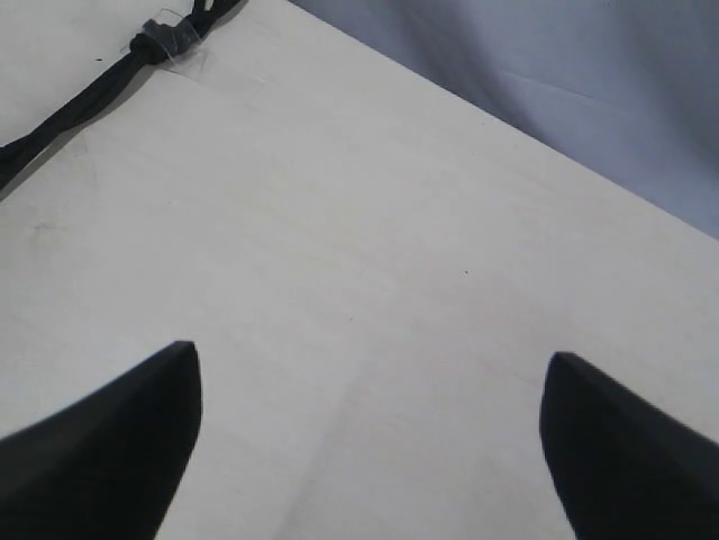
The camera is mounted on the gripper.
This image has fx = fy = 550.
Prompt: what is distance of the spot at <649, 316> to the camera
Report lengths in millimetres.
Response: It's about 409 mm away.

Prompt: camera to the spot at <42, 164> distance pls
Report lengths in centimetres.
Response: Somewhere near 34.5 cm.

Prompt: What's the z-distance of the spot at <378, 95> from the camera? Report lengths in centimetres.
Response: Looks like 44.6 cm.

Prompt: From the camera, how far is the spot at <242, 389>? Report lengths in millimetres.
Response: About 312 mm from the camera.

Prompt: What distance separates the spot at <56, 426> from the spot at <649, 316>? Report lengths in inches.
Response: About 16.4 in, straight-line.

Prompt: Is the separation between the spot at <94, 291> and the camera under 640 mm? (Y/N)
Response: Y

